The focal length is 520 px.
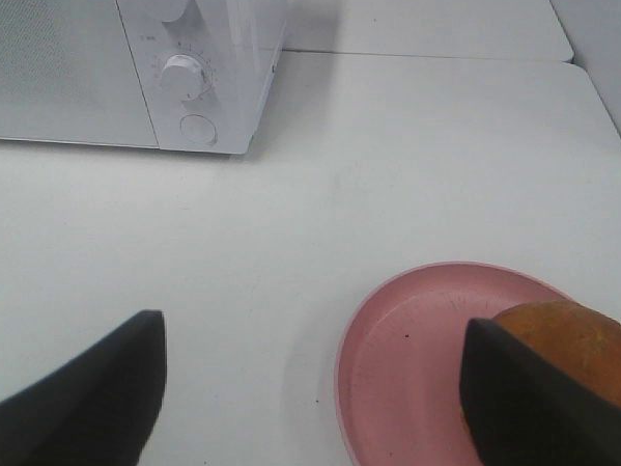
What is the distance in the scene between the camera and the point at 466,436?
34.0cm

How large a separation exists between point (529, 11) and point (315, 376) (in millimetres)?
646

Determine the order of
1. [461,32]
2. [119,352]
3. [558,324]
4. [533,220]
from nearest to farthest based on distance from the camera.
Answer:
[119,352] → [558,324] → [533,220] → [461,32]

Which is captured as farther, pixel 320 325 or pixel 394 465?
pixel 320 325

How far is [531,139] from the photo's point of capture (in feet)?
1.816

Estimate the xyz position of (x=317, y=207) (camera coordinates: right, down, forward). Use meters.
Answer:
(0.007, -0.025, 0.492)

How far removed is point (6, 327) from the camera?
0.419m

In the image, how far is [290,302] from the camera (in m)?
0.418

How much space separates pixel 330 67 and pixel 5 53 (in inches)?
14.10

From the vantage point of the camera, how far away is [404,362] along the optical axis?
373mm

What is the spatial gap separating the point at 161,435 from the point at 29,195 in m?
0.292

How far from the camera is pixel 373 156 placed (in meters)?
0.542

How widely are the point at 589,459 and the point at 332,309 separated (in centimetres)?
34.0

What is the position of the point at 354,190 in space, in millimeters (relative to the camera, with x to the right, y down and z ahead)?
(43, -42, 506)

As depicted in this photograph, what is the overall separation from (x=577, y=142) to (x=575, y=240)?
0.145 metres

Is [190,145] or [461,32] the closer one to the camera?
[190,145]

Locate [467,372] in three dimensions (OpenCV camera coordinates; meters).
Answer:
(0.035, 0.031, 0.119)

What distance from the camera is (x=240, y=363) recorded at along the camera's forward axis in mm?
384

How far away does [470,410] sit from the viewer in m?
0.117

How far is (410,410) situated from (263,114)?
1.229 ft

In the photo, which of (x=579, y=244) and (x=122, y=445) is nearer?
(x=122, y=445)

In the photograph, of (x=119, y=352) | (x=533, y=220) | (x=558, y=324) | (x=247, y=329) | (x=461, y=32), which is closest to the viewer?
(x=119, y=352)

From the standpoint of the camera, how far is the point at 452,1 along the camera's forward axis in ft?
2.538
